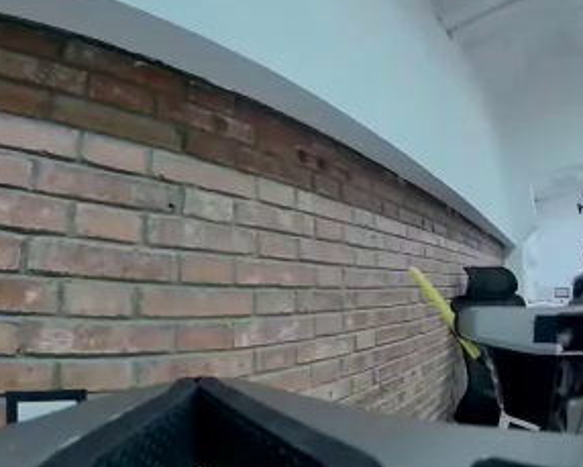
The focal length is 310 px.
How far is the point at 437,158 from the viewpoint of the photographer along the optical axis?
1.12 metres

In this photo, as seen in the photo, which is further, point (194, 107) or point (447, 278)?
point (447, 278)

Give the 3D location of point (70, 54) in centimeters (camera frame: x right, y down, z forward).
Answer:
(-34.0, -30.1, 36.4)

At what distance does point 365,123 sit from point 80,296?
0.70 meters

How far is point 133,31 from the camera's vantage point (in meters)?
0.36

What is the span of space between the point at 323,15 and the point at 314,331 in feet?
2.48

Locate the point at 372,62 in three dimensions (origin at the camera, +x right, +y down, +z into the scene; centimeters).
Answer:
(25.0, -47.5, 83.4)

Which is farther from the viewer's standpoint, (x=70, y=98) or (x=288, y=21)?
(x=288, y=21)

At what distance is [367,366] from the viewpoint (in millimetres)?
892

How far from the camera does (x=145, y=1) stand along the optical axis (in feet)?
1.09

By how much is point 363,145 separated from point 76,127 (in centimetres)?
69.7

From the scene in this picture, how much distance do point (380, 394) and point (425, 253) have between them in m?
0.58

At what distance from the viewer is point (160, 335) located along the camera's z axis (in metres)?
0.45

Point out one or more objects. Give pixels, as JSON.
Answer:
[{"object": "knife", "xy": [431, 300]}]

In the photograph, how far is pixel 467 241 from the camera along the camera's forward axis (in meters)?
1.85

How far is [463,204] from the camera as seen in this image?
4.824 ft

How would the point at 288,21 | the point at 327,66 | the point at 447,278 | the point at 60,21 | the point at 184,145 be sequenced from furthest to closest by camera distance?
the point at 447,278, the point at 327,66, the point at 288,21, the point at 184,145, the point at 60,21

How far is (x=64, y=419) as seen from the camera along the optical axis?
0.06 metres
